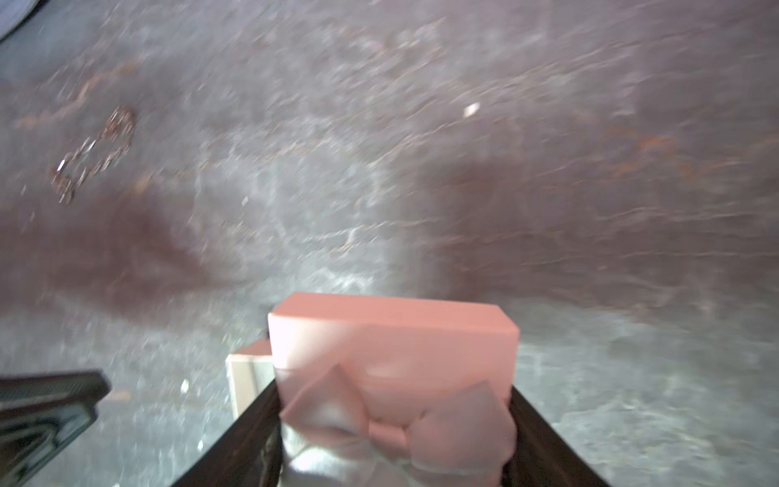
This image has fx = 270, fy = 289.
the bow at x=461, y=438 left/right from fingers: 2 cm right
